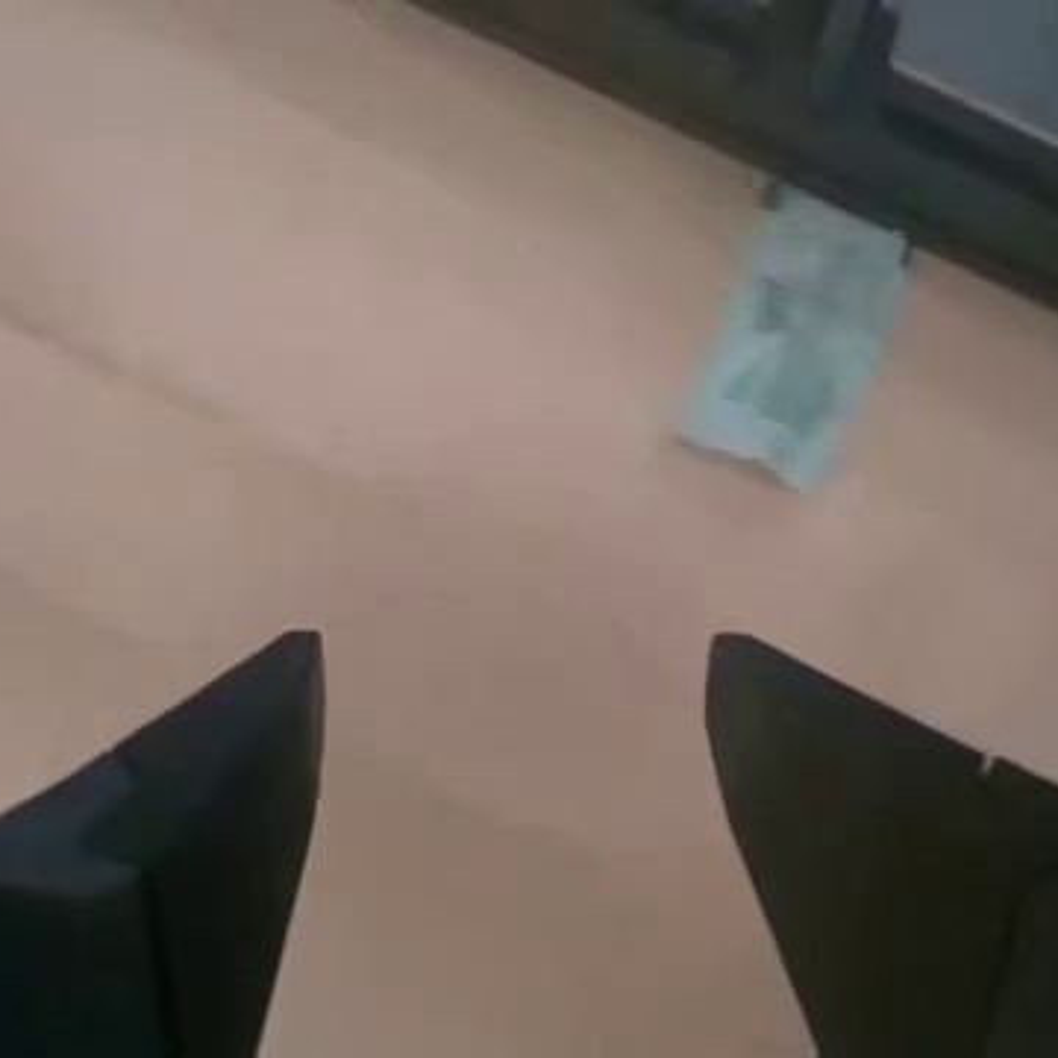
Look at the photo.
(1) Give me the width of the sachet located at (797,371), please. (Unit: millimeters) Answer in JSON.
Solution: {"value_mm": 35}
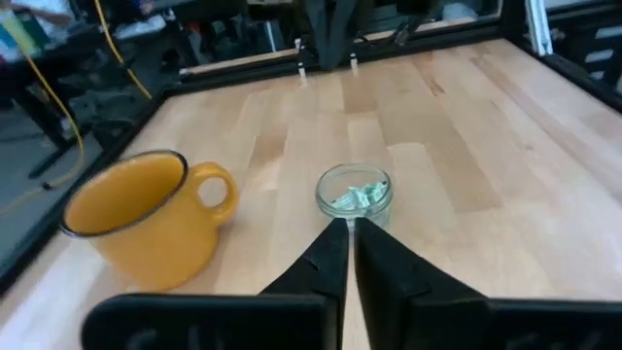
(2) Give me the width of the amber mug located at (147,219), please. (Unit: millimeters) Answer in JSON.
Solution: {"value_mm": 134}
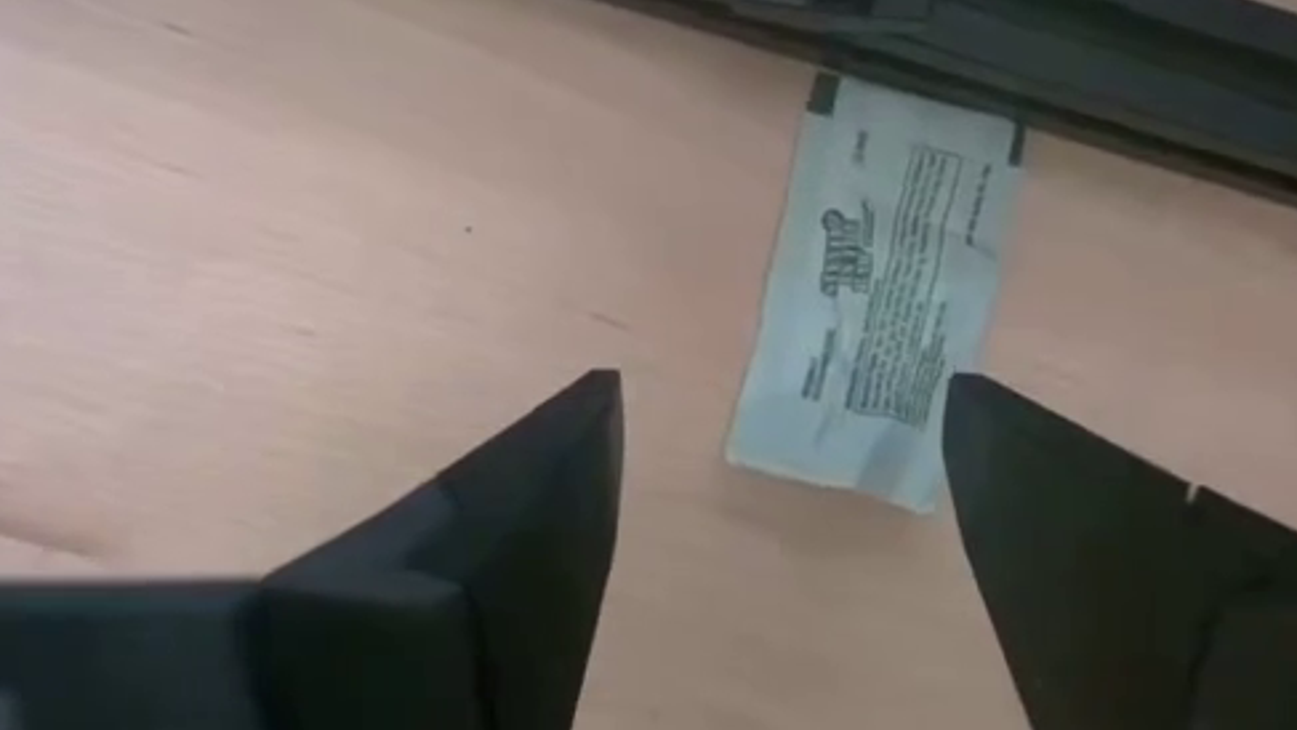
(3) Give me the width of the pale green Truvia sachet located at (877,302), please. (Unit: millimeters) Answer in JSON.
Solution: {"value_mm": 34}
